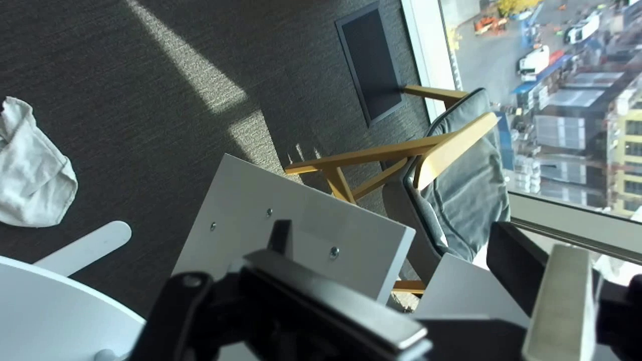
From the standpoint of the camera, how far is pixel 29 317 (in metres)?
0.43

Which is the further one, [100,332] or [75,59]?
[75,59]

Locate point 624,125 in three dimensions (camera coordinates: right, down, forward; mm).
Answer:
(1662, -313, 2027)

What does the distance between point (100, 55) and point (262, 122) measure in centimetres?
56.9

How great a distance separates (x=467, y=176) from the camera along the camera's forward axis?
5.032 ft

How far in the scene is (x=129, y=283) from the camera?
50.25 inches

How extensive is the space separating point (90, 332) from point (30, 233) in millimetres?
836

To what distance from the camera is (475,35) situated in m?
2.04

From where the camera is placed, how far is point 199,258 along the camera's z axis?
404mm

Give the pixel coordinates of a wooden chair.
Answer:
[451,175]

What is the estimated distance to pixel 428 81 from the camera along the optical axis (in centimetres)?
192.7

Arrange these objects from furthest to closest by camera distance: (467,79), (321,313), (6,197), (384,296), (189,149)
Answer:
(467,79)
(189,149)
(6,197)
(384,296)
(321,313)

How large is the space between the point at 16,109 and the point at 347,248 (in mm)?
1150

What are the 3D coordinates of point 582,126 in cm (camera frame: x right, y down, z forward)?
(154.6, -33.3, 219.1)

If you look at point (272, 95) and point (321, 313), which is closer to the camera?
point (321, 313)

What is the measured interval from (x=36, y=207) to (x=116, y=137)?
293mm

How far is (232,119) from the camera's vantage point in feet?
4.49

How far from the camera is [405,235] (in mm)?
208
